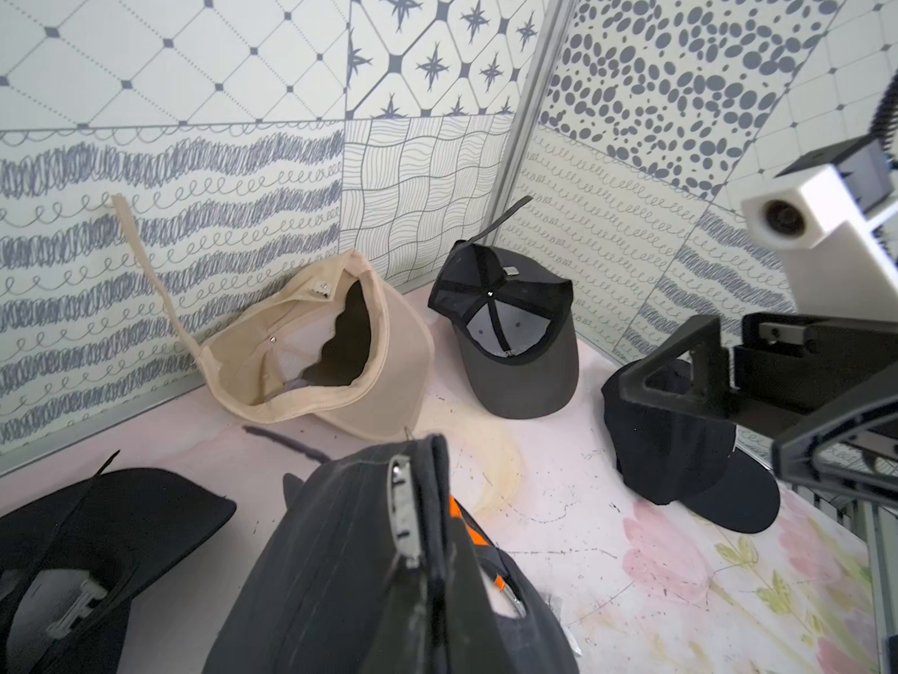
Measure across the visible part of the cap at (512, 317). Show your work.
Actual size: about 18.6 cm
Edge pixels: (459, 344), (572, 289)
Size in pixels = sqrt((572 - 459)^2 + (344 - 289)^2) = 126 px
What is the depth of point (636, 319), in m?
0.70
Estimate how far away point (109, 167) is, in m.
0.31
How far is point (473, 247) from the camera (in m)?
0.61
